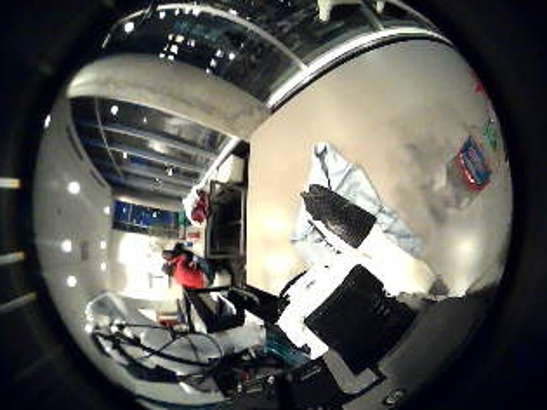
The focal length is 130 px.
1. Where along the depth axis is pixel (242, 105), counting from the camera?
127.5 centimeters
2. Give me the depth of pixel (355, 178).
30.7 centimeters
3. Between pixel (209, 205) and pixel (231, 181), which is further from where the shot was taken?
Pixel (231, 181)
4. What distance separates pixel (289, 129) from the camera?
57.3 centimeters
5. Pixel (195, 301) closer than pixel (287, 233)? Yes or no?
No
